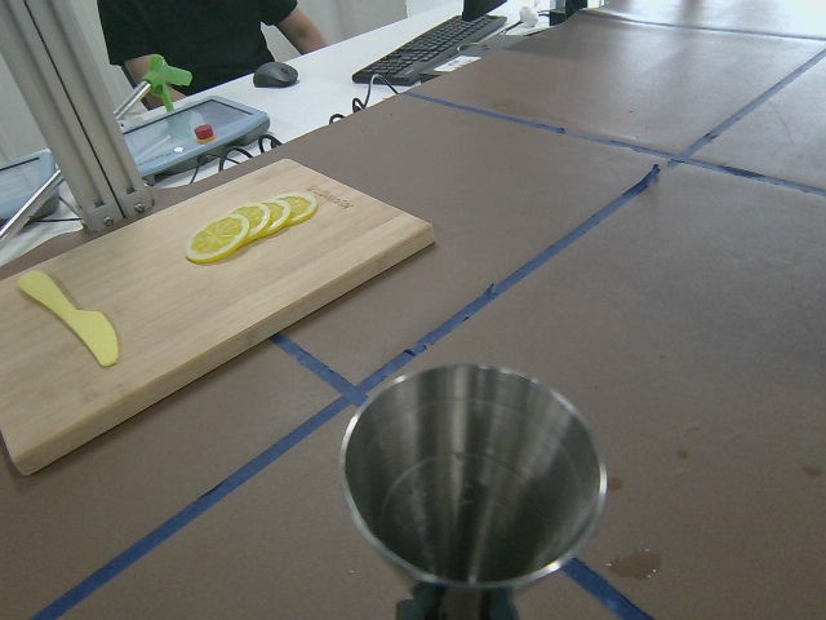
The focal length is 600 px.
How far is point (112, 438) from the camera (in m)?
0.374
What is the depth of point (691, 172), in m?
0.541
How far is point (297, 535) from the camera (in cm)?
30.3
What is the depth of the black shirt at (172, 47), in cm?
157.4
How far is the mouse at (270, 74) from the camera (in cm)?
129.5
